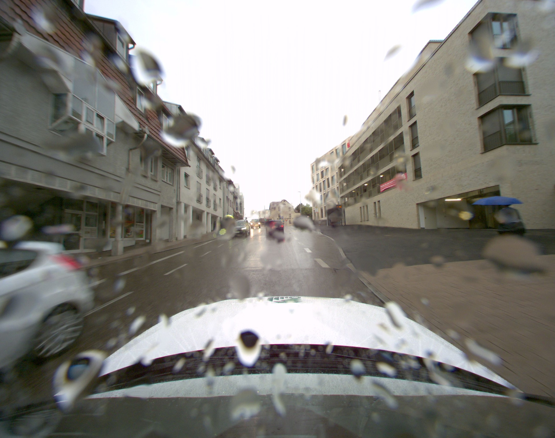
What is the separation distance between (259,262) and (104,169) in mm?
8619

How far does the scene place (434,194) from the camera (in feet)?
55.3

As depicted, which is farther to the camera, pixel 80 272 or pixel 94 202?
pixel 94 202

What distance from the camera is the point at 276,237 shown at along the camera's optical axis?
1667cm

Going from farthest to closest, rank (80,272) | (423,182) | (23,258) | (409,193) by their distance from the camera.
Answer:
(409,193) → (423,182) → (80,272) → (23,258)

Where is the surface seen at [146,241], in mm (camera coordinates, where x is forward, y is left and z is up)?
(15914, 10356, -1789)

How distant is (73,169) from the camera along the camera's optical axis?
827 centimetres

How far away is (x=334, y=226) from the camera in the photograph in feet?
99.6

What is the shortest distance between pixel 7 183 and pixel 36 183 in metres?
1.20

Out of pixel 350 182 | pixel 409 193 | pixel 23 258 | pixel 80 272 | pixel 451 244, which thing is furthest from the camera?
pixel 350 182

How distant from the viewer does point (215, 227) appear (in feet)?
112

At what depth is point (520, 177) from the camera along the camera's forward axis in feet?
37.8

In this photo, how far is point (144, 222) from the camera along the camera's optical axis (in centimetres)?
1588

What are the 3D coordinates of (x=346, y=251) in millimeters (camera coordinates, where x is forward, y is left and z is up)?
(9591, -3017, -1530)

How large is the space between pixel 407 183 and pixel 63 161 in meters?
23.9

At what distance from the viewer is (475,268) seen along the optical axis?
5.29 metres

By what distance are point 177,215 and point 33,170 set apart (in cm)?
1042

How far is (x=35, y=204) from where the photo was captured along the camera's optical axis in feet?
30.7

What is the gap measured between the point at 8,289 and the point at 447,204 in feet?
81.2

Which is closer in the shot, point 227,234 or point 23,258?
point 23,258

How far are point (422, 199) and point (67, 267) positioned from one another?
71.8 ft

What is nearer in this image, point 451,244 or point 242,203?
point 451,244

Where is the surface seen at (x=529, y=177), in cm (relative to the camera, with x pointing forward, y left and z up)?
(1154, -1378, 223)
